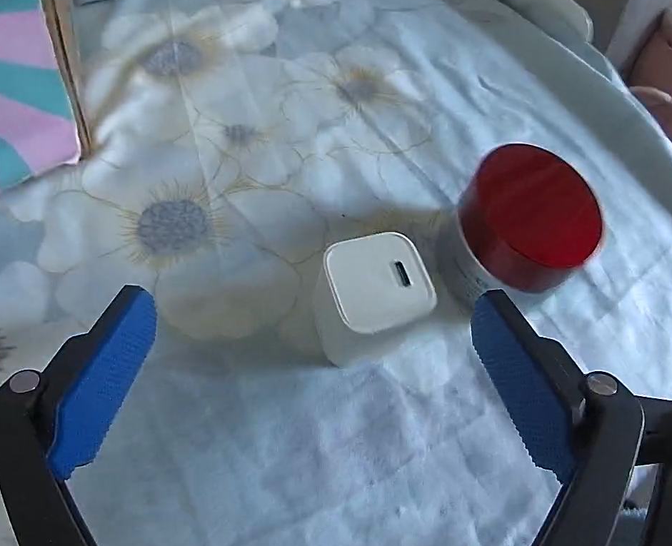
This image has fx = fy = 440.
What depth does the camera see the red lid at in centimeters? No need to be exact. (Use "missing" if it's out of view.)
=> Estimated at 14 centimetres.
The surface at (x=231, y=138) from the surface at (x=554, y=300), distance in centimeters? No need to be exact.
=> About 16 centimetres, straight-line.
What's the length of the vector from the surface at (x=210, y=463) to the white USB charger cube at (x=375, y=294) in centimeters? No need to be exact. (Use "missing" if it's out of view.)
=> roughly 7 centimetres
Could you check if the surface at (x=421, y=525) is closer to the camera than 28 centimetres?
=> yes
